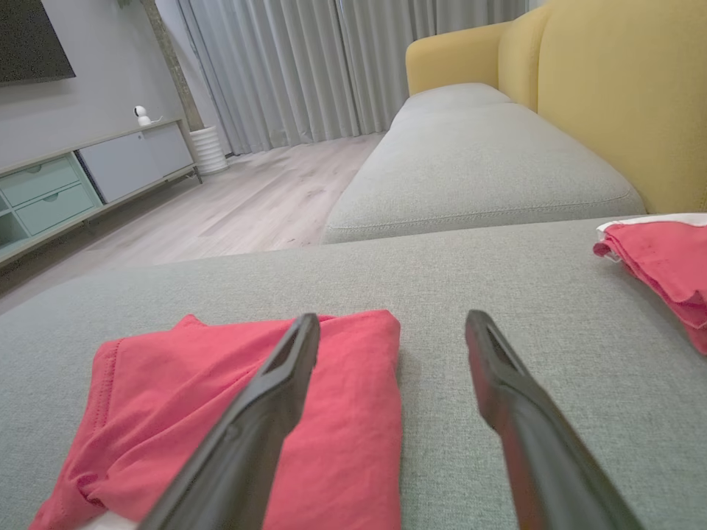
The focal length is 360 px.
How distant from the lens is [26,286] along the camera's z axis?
177.1 centimetres

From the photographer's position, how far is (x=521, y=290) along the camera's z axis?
0.29 metres

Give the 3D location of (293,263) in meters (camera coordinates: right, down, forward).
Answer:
(-0.070, -0.001, 0.439)

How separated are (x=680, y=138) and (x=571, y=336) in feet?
1.49

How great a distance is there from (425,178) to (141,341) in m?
0.56

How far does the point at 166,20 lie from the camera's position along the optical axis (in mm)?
3340

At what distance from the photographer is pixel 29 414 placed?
298mm

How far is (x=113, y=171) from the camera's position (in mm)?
2306

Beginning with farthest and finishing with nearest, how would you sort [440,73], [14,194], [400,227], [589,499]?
[440,73] > [14,194] > [400,227] > [589,499]

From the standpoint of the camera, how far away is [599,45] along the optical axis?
2.427ft

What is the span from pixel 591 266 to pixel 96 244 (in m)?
2.46

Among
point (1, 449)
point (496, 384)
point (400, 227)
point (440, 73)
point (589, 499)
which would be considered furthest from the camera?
point (440, 73)

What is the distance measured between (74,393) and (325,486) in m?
0.26

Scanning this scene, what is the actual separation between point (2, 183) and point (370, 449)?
231.1cm

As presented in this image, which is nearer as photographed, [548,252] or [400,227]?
[548,252]

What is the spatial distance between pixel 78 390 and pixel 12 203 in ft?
6.71

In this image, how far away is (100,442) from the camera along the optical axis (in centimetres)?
20.8

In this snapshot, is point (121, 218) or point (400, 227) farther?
point (121, 218)

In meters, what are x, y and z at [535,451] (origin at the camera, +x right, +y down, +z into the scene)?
(0.034, 0.035, 0.062)

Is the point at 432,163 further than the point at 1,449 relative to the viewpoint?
Yes

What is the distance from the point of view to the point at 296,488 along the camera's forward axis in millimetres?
162

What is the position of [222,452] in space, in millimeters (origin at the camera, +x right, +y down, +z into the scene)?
(-24, 34, 65)

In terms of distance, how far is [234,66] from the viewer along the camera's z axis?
367.2cm
